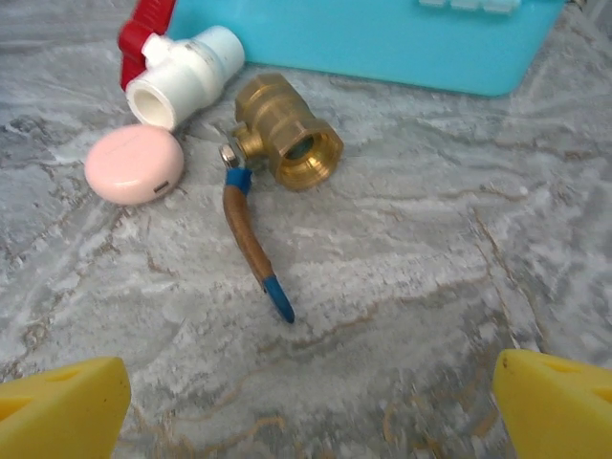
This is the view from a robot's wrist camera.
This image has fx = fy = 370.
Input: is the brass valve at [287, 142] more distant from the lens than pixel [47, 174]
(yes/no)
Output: no
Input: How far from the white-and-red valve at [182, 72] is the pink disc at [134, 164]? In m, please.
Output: 0.061 m
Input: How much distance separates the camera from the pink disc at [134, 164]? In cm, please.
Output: 18.5 cm
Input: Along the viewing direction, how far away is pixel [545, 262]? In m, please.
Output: 0.171 m
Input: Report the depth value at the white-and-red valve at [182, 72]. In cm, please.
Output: 20.5 cm
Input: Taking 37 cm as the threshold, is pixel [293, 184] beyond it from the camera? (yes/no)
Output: no
